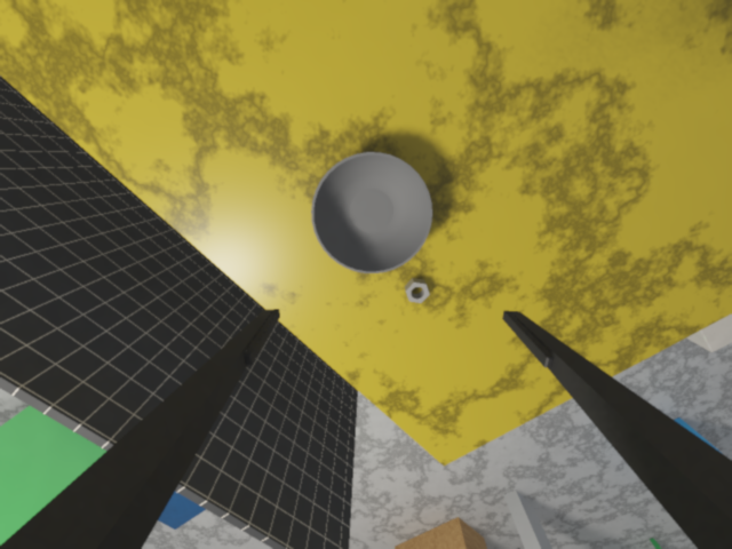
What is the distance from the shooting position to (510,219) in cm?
40.6

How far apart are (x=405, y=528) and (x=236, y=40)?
2732mm

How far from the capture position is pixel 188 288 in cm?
73.5

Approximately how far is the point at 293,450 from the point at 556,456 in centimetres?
184.0

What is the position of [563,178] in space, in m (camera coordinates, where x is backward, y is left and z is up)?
(-0.385, -0.265, 0.128)

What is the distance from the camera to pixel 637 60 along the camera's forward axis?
1.099ft

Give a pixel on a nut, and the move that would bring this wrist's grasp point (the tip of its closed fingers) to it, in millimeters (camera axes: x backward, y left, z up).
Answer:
[420,295], offset (-313, -73, -15)

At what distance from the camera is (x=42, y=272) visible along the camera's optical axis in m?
0.504

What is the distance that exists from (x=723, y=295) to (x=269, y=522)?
2.806 ft

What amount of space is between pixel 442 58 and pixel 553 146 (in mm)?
179

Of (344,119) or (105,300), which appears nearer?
(344,119)

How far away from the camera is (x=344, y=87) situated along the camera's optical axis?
13.78 inches

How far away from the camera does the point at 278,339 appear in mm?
887

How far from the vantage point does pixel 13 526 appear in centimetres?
104.4

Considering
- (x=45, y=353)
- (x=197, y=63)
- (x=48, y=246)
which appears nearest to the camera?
(x=197, y=63)

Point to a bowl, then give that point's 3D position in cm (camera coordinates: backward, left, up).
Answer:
[372, 213], at (-40.3, -0.9, 8.6)

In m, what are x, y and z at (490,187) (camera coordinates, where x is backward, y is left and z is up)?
(-0.391, -0.169, 0.119)

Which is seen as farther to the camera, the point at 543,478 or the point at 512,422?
the point at 543,478

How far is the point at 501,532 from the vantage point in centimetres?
204.1
